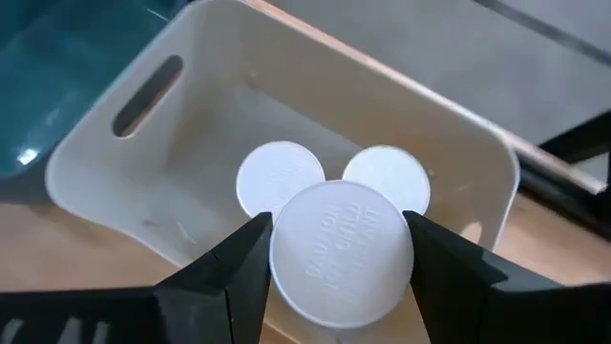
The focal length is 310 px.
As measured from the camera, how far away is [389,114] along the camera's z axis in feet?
0.618

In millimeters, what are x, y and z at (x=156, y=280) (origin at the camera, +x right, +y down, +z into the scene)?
(-100, 70, 198)

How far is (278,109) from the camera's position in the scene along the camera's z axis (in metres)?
0.239

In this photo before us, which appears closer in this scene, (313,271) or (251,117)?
(313,271)

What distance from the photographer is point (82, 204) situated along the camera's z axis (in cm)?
14.5

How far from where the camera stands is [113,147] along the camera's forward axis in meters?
0.165

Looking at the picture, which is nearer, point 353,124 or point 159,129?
point 159,129

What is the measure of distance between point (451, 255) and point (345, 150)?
164 mm

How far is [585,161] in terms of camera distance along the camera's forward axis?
245mm

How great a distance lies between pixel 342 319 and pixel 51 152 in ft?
0.617

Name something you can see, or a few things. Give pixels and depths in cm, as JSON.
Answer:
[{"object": "white bin", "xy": [125, 182], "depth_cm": 18.8}, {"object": "medicine bottle", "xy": [341, 253], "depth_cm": 9.4}]

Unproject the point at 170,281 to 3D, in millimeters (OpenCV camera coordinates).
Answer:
(-28, 22, 62)

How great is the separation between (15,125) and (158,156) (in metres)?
0.115

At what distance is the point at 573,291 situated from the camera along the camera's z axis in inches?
1.69

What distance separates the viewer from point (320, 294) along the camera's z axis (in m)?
0.091

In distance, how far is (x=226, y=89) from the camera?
23.0cm
